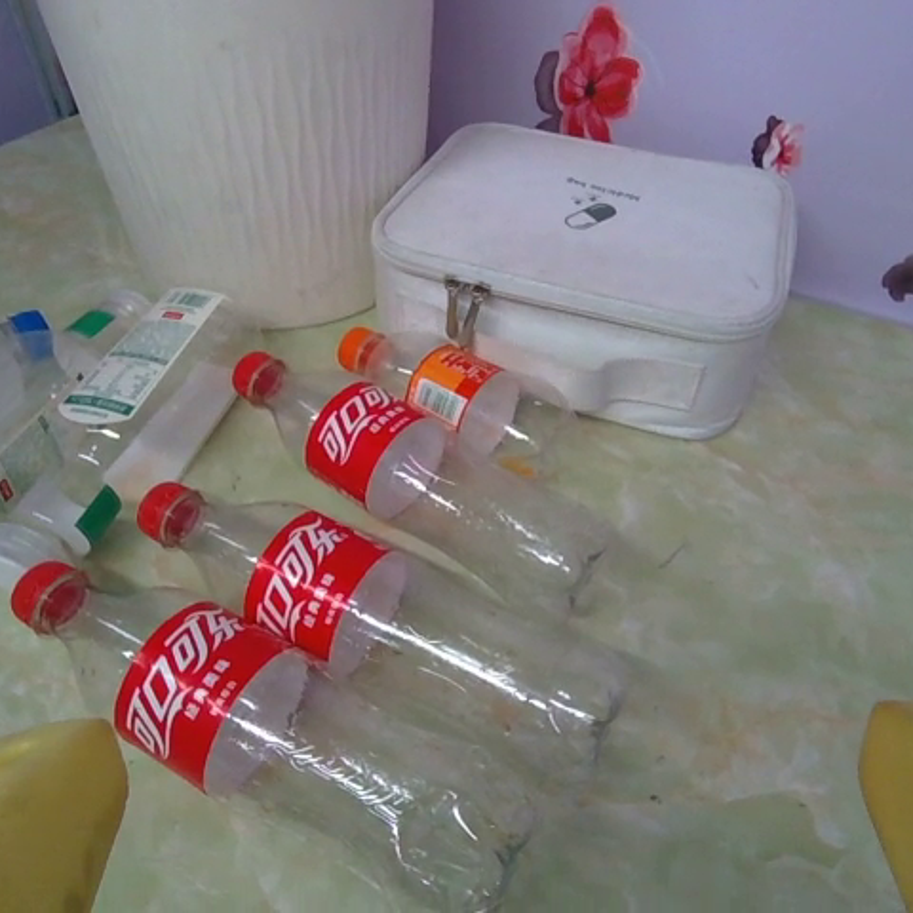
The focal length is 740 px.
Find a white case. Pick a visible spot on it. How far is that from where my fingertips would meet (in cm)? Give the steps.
Where the fingertips would meet: pixel (490, 748), depth ~ 9.3 cm
White case: pixel (630, 267), depth ~ 44.2 cm
Forward = object depth - fingertip depth = 44.2 - 9.3 = 34.9 cm
Right of the fingertips ~ 9.0 cm
Down from the fingertips ~ -15.0 cm
Total distance = sqrt(forward**2 + right**2 + down**2) = sqrt(34.9**2 + 9.0**2 + (-15.0)**2) = 39.0 cm
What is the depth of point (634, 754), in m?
0.324
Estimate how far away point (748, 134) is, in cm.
57.0
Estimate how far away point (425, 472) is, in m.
0.370
